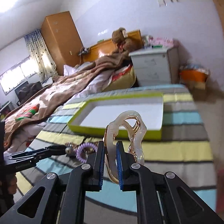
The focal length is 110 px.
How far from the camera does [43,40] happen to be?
6.652 ft

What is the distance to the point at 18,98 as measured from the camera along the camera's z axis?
2007 mm

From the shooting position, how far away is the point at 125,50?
114.1cm

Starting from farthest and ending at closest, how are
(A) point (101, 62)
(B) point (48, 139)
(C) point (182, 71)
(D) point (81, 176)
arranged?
(A) point (101, 62), (C) point (182, 71), (B) point (48, 139), (D) point (81, 176)

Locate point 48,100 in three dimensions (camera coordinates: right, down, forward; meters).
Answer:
(-0.653, -0.120, 1.022)

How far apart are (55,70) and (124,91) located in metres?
2.700

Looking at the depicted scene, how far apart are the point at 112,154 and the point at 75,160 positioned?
17.8 centimetres

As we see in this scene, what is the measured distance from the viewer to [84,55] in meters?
2.135

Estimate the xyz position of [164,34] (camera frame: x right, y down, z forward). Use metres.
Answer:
(0.623, -0.932, 1.009)

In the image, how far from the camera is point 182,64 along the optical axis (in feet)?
3.457

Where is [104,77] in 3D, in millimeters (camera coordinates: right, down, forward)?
(-64, -313, 999)

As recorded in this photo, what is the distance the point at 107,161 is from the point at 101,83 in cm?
88.1

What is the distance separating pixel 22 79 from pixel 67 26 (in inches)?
64.81

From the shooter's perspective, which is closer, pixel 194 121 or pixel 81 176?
pixel 81 176

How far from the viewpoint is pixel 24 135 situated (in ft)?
2.028

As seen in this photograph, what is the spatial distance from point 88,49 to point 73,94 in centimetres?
155.2

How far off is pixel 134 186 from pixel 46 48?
3127 millimetres

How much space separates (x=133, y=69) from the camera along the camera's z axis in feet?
3.702

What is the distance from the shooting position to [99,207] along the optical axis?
0.462ft

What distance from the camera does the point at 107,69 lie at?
1.063m

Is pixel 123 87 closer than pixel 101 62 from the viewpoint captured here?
Yes

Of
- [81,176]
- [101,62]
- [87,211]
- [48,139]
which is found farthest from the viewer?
[101,62]
